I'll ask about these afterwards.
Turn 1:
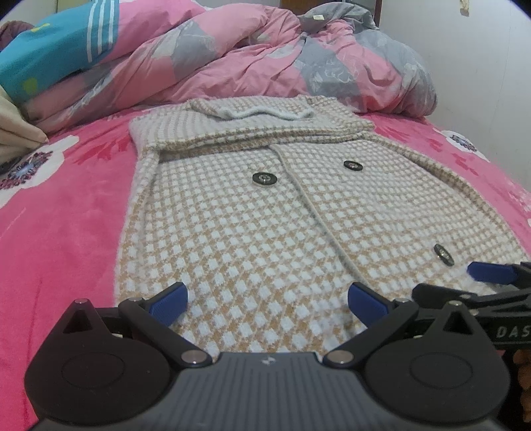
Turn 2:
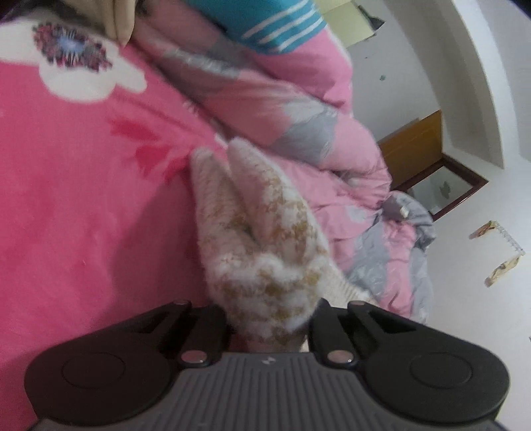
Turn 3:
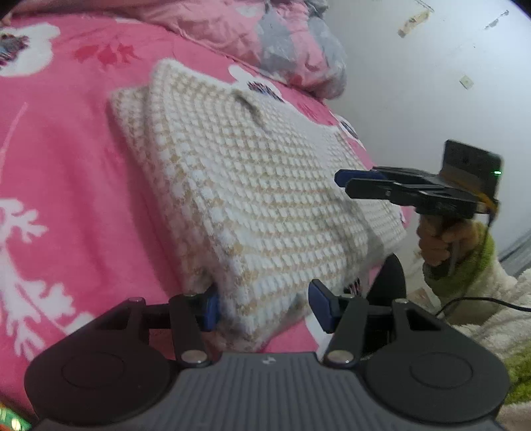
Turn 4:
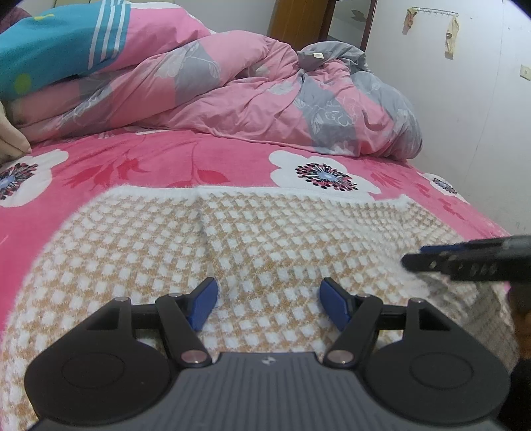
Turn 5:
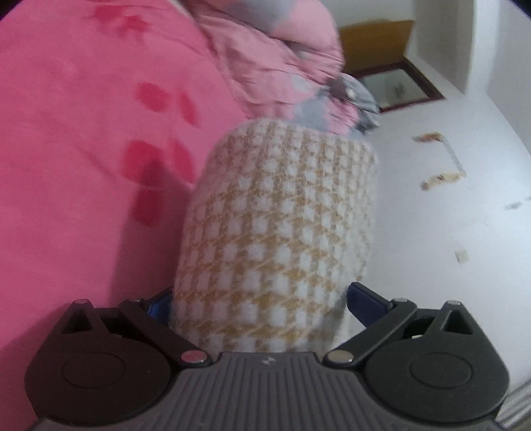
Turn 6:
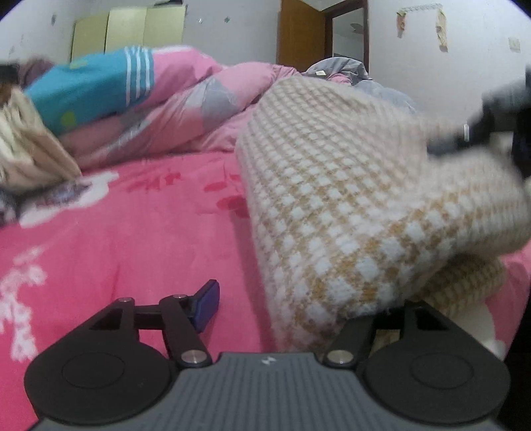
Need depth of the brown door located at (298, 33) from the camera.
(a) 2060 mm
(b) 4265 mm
a
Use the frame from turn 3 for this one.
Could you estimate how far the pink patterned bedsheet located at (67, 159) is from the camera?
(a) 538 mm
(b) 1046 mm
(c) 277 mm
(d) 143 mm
d
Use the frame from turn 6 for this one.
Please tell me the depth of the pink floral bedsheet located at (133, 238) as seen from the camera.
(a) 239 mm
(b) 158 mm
a
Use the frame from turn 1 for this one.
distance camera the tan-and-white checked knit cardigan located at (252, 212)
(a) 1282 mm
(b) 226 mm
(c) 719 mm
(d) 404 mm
b
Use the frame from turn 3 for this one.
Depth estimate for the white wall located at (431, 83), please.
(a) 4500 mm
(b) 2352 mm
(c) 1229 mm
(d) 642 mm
c
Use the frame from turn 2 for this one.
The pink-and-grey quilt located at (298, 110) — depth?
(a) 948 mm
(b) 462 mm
b
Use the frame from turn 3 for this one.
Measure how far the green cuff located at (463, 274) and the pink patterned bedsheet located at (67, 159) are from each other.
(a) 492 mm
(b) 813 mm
a
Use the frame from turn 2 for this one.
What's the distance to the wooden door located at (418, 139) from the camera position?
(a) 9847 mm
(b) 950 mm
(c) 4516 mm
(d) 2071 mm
d
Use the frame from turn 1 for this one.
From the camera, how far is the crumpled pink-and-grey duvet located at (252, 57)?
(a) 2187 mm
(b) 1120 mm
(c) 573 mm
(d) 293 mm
c
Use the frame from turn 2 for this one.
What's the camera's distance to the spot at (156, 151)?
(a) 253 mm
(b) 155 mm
a
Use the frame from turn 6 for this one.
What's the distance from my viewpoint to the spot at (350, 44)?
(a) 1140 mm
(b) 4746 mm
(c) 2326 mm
c
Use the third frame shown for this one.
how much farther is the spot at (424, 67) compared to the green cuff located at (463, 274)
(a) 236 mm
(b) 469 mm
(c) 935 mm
c
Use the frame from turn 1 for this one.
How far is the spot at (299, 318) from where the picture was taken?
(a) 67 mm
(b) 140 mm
b
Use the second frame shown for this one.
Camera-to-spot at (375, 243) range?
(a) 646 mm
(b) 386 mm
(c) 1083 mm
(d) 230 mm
a
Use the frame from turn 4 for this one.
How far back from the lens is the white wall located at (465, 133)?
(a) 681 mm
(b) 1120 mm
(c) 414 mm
b
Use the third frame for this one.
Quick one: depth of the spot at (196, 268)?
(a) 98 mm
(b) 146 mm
b
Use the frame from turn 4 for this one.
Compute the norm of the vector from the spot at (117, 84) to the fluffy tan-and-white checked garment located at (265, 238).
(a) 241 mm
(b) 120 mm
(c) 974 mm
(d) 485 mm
d
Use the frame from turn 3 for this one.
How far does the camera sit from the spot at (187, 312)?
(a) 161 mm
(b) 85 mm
b
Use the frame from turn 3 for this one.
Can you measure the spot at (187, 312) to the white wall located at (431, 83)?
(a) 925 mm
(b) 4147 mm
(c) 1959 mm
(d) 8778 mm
c
